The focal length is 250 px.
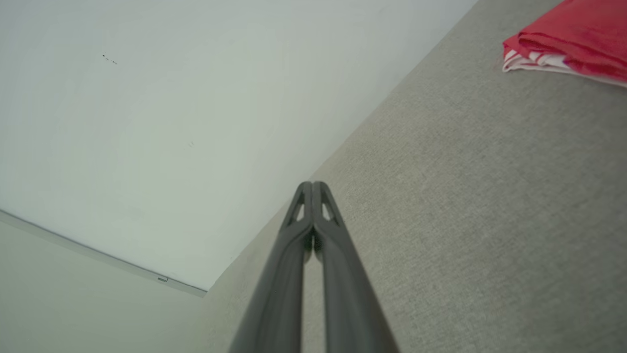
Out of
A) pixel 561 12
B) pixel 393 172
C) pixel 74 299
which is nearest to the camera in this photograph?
pixel 561 12

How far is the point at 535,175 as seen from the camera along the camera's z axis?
164mm

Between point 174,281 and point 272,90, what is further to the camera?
point 174,281

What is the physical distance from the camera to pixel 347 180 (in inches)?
14.19

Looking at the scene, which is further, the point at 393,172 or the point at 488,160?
the point at 393,172

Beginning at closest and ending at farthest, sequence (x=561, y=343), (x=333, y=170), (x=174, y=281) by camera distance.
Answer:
(x=561, y=343) < (x=333, y=170) < (x=174, y=281)

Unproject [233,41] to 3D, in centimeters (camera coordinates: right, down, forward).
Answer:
(-18.3, -30.9, 55.4)

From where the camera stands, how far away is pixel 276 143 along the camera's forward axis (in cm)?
69.0

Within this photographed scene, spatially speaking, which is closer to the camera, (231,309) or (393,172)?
(393,172)

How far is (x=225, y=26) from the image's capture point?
0.54 meters

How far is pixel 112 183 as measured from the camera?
763mm

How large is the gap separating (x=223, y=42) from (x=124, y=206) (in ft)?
2.13

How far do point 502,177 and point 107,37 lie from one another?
78.9cm

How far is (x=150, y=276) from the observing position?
1023 mm

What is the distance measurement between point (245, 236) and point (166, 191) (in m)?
0.30

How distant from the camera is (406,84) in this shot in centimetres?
39.4

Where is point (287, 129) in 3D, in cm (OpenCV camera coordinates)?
(-7.1, -12.7, 66.9)

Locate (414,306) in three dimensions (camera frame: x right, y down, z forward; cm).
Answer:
(7.5, 9.7, 18.3)

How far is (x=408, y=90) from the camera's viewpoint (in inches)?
14.73

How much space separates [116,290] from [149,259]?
16.2 cm

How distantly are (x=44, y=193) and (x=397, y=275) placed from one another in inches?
44.88

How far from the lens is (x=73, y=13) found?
1.695 ft

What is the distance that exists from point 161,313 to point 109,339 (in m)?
0.18
